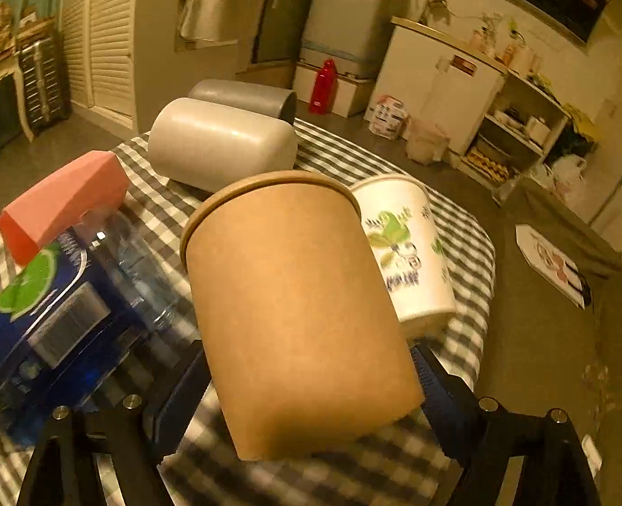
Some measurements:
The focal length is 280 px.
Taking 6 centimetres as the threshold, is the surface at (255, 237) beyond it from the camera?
yes
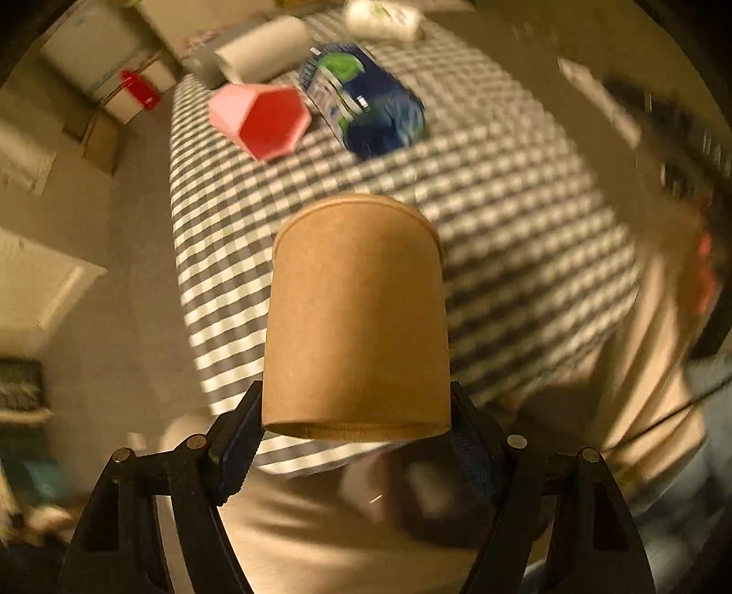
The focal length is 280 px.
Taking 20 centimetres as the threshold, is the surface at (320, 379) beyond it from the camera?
no
